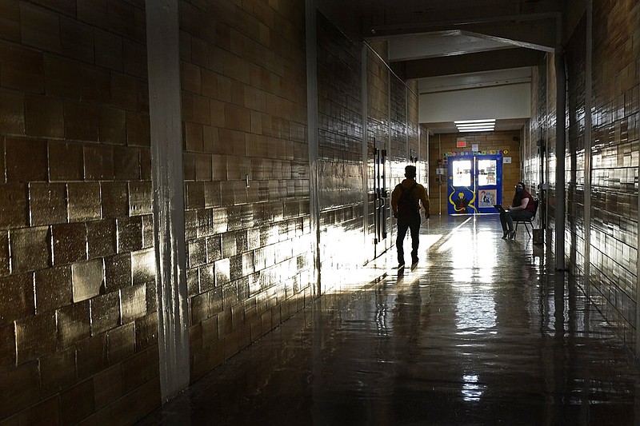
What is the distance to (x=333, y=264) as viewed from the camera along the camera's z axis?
24.7ft

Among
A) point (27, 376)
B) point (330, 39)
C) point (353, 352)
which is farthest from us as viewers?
point (330, 39)

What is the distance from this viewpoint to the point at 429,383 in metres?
4.01

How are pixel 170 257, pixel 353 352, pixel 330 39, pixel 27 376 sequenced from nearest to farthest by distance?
pixel 27 376
pixel 170 257
pixel 353 352
pixel 330 39

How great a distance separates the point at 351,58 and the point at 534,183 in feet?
22.5

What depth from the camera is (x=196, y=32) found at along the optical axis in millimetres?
4145

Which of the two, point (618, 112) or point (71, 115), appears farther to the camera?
point (618, 112)

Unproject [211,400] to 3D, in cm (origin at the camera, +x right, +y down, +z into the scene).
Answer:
(-64, 110, 379)

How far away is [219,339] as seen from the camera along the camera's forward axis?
446 centimetres

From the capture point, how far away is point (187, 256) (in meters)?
4.03

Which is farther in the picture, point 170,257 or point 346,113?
point 346,113

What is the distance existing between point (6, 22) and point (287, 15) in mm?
3655

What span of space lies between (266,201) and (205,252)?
118 centimetres

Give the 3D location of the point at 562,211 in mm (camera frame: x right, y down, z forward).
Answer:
(3222, -21, 8539)

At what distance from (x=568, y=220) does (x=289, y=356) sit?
487 cm

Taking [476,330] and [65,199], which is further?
[476,330]

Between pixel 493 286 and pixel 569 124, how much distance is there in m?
2.35

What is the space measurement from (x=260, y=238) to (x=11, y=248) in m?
2.77

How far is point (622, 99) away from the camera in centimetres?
484

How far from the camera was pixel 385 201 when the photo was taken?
10.8 m

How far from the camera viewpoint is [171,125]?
3.80m

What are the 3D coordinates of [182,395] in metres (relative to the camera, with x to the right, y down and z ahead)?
(-0.82, 1.10, 3.87)

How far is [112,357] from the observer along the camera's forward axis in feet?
10.7
